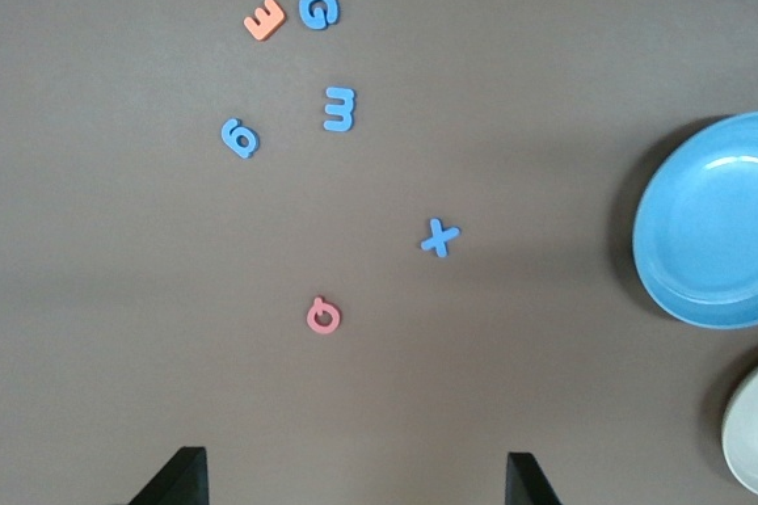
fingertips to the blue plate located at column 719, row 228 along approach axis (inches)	11.9
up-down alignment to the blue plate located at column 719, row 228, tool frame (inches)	3.4 up
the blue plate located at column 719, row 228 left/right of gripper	right
